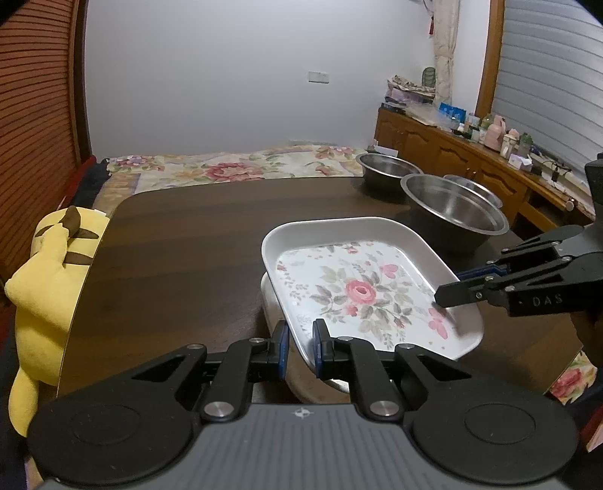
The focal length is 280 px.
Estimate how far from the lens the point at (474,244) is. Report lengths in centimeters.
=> 32.2 centimeters
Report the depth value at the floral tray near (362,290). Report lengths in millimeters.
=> 208 millimeters
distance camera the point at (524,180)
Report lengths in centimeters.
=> 105.5 centimeters
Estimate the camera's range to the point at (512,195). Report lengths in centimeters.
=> 115.1 centimeters
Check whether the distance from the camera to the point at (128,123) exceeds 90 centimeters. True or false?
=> True
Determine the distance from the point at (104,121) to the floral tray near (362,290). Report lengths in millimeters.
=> 2326 millimeters
